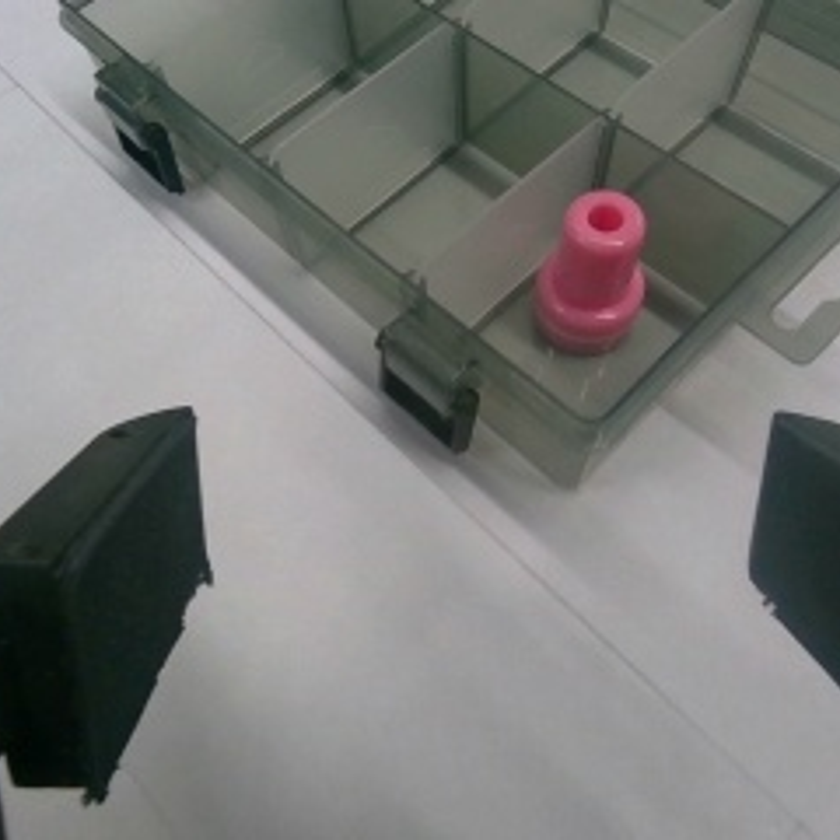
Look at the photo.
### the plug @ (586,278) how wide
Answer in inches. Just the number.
1.0

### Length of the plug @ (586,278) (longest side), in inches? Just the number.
1.5

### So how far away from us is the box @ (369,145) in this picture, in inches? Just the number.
7.8

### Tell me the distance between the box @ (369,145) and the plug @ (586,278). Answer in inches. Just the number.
2.7

